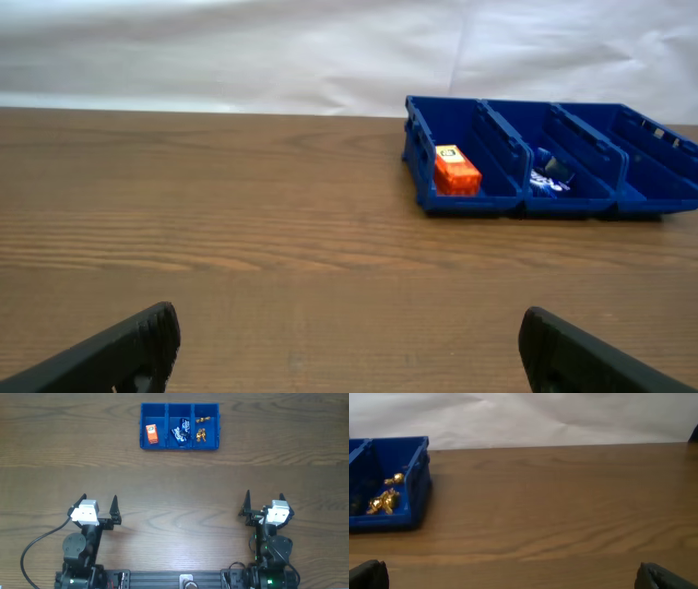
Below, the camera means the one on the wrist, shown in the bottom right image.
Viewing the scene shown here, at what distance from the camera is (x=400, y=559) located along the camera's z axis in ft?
1.065

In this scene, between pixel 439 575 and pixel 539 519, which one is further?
pixel 539 519

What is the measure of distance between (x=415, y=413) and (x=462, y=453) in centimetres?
12.8

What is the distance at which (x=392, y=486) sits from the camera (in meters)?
0.452

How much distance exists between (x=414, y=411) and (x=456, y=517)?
0.274 metres

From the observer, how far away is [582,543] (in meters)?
0.360

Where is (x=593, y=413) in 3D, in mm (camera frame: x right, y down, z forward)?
(152, -170, 588)

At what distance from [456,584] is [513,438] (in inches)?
14.71

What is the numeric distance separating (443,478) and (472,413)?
6.16 inches

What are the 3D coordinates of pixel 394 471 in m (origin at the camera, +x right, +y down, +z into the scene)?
(-0.228, -0.034, 0.463)

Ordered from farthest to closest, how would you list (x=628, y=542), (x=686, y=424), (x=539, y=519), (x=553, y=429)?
(x=686, y=424) > (x=553, y=429) > (x=539, y=519) > (x=628, y=542)

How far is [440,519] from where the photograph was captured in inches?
15.38

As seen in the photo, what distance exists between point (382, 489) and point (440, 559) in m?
0.196

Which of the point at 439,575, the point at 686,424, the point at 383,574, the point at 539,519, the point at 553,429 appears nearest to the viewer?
the point at 383,574

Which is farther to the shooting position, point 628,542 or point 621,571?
point 628,542

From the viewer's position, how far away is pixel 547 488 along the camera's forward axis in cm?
47.5

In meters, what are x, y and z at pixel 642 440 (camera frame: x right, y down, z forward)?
(0.284, -0.120, 0.641)

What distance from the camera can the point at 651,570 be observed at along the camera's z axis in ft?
0.303

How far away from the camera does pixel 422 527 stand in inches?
14.84

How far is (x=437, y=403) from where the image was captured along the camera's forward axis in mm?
531

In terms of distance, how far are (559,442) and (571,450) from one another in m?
0.032

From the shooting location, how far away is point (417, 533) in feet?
1.198
